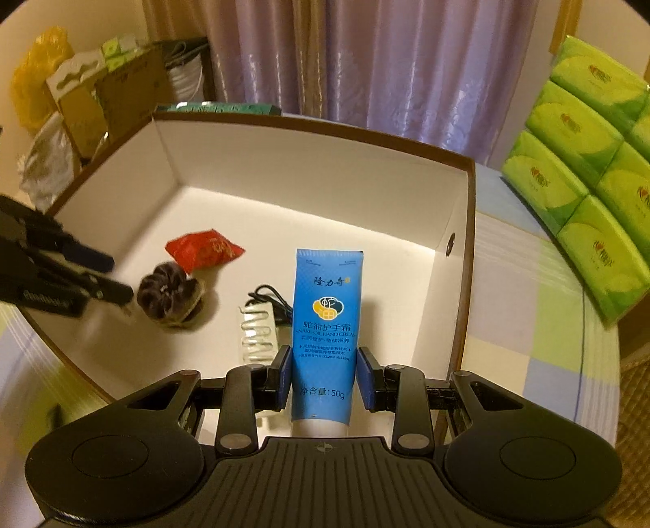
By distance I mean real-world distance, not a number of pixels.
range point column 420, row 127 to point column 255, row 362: 128.8 centimetres
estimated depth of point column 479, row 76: 84.8 centimetres
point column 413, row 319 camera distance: 26.2 centimetres
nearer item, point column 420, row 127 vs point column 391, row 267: point column 391, row 267
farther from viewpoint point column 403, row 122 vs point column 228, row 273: point column 403, row 122
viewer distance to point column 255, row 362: 20.0 centimetres
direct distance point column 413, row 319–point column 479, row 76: 112.3 centimetres
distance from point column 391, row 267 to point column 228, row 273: 16.0 centimetres
